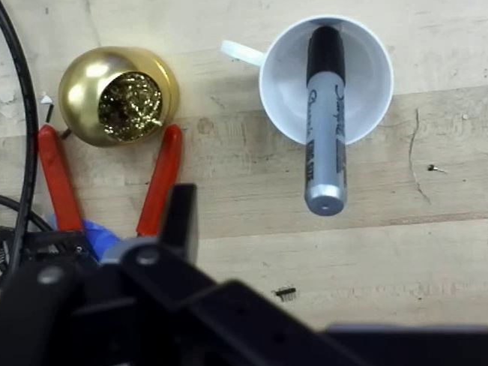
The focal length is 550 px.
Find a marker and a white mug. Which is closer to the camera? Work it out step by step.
Marker: at (325, 160), depth ≈ 27.1 cm
White mug: at (282, 62), depth ≈ 31.9 cm
Comparison: 27.1 < 31.9
Answer: marker
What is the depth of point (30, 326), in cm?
9.3
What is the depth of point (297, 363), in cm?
7.8
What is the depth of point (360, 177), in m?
0.389
